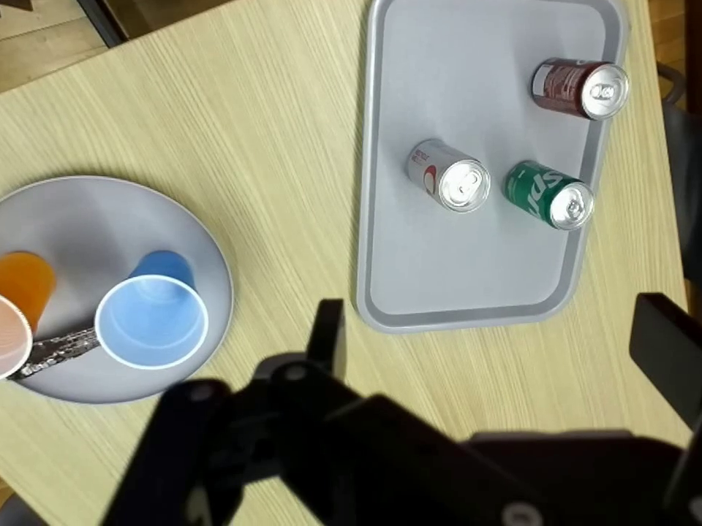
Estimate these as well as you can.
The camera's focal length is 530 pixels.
Input: At which pixel can you see a dark red can, and how far away, in mm?
Output: (x=580, y=88), 507 millimeters
Input: Find the distance between the silver can at (x=448, y=176) and the camera.
Output: Estimated at 508 millimeters.
Input: Camera-to-spot at pixel (x=666, y=205) range?
Output: About 702 millimeters from the camera.
Input: Find a gray tray. Give the pixel, then the depth in mm.
Output: (x=458, y=269), 669 millimeters
